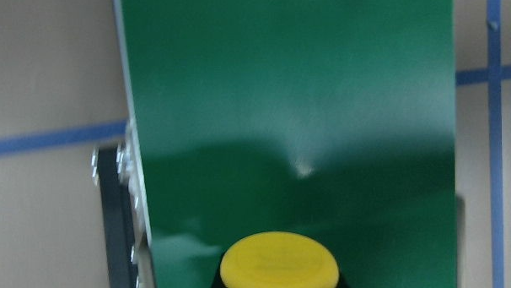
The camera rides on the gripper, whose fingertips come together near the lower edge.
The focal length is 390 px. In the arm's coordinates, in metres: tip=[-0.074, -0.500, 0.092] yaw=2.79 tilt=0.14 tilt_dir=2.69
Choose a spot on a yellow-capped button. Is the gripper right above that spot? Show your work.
Yellow-capped button: pixel (279, 269)
Spot straight below the gripper: (273, 275)
Gap right in the image ≈ -0.002 m
Gap up in the image ≈ 0.013 m
Image right, in the arm's axes = (cos(yaw), sin(yaw)) = (cos(2.79), sin(2.79)) = (-0.939, 0.344)
Image up, in the arm's axes = (-sin(yaw), cos(yaw)) = (-0.344, -0.939)
Move = gap right * image right + gap up * image up = -0.002 * (-0.939, 0.344) + 0.013 * (-0.344, -0.939) = (-0.003, -0.013) m
New position = tip + move = (-0.074, -0.500) + (-0.003, -0.013) = (-0.077, -0.513) m
Distance to move = sqrt((-0.003)^2 + (-0.013)^2) = 0.013 m
Lined up (within 0.02 m)? 0.013 < 0.02, so yes
